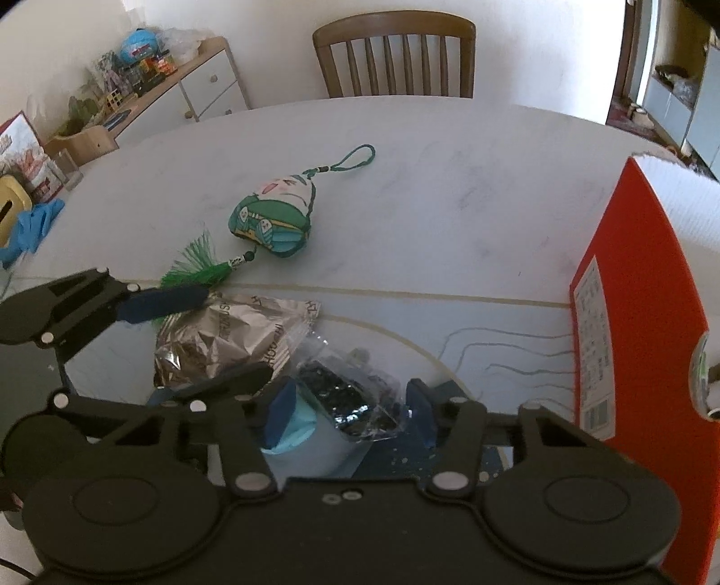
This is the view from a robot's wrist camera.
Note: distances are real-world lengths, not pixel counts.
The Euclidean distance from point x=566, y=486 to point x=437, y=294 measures 17.0 cm.
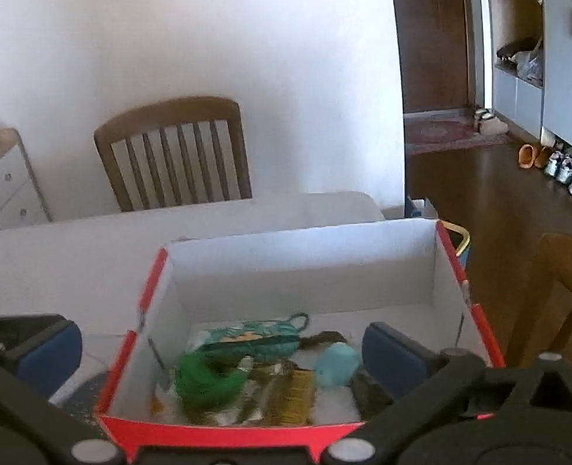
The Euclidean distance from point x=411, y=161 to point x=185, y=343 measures 227.7 cm.
